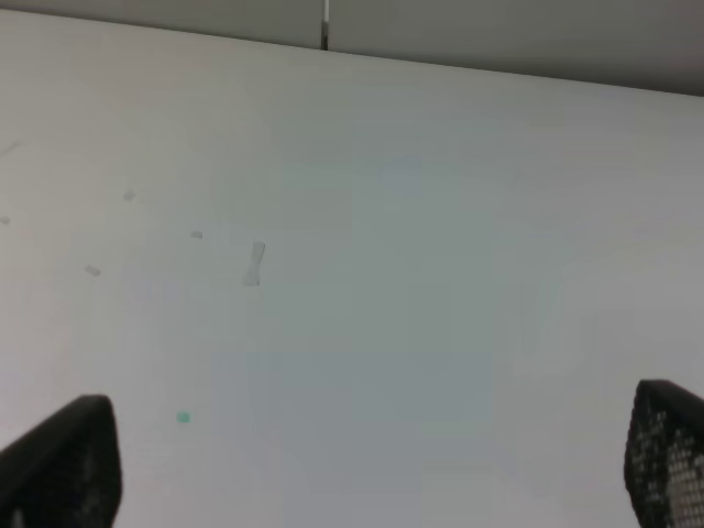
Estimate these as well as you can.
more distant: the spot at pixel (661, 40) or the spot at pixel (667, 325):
The spot at pixel (661, 40).
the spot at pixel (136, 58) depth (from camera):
62.4cm.
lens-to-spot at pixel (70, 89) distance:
58.8cm.
